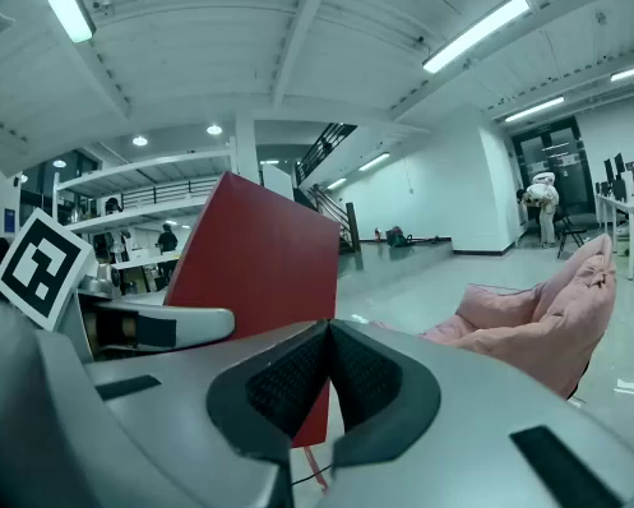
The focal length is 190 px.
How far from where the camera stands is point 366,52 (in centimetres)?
138.1

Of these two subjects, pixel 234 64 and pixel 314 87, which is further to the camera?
pixel 314 87

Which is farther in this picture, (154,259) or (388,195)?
(388,195)

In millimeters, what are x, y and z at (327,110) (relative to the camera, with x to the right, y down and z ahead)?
(114, -1993, 2249)

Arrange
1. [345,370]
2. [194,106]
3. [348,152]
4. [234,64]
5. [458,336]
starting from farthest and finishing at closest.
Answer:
[348,152]
[194,106]
[234,64]
[458,336]
[345,370]

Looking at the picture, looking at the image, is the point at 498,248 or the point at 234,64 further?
the point at 498,248

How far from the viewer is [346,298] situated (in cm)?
268.3

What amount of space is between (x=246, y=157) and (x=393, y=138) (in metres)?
3.35

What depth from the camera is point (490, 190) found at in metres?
2.39

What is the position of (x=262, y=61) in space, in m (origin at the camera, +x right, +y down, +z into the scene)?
(-0.617, -1.937, 1.391)

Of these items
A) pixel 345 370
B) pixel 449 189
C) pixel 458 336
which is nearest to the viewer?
pixel 345 370

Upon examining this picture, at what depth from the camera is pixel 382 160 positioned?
14.203ft

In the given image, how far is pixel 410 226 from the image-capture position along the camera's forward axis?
4.07 metres

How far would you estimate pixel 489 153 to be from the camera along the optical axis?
2331 millimetres

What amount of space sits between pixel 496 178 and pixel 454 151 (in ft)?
3.02

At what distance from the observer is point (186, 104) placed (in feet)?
5.52

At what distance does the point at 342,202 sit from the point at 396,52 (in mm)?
4300

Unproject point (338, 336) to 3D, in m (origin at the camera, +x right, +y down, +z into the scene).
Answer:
(0.011, 0.045, 0.102)

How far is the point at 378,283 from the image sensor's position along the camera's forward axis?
2.86 m

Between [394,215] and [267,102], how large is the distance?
3.66 metres

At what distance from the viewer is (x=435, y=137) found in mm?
2978

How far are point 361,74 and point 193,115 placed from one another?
2.24 m

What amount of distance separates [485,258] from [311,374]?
3760 millimetres
